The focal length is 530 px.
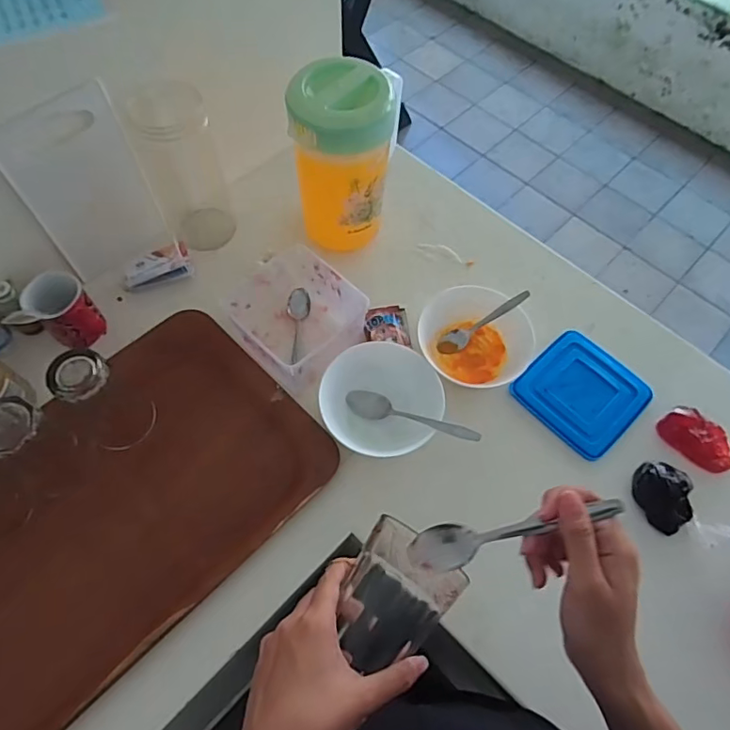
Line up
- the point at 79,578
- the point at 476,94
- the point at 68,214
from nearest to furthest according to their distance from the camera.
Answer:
1. the point at 79,578
2. the point at 68,214
3. the point at 476,94

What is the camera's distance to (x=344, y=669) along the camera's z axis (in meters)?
0.322

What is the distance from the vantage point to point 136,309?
2.410 ft

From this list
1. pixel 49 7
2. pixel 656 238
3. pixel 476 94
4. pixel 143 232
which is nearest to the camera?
pixel 49 7

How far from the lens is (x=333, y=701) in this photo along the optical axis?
306 mm

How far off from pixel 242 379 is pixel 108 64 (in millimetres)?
379

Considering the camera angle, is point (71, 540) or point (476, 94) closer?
point (71, 540)

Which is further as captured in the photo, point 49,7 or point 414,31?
point 414,31

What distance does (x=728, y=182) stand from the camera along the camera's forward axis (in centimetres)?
186.0

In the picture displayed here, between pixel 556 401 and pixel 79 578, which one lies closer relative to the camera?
pixel 79 578

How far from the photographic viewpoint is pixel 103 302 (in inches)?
28.53

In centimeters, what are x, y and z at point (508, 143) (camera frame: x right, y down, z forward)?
(53.7, -82.9, 197.4)

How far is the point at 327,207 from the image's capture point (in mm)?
731

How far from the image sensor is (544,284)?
776 mm

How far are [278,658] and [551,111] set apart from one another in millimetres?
2212

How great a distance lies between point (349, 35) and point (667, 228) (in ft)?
3.957

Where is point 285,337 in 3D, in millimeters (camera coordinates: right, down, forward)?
(-106, -37, 703)

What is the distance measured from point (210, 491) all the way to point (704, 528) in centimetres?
56.6

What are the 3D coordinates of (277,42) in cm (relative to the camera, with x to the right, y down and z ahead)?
(-11.9, -44.2, 72.3)

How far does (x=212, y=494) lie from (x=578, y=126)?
200.6cm

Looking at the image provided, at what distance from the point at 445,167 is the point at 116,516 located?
1.704 meters

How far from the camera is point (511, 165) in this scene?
6.316 feet

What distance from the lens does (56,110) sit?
0.573m
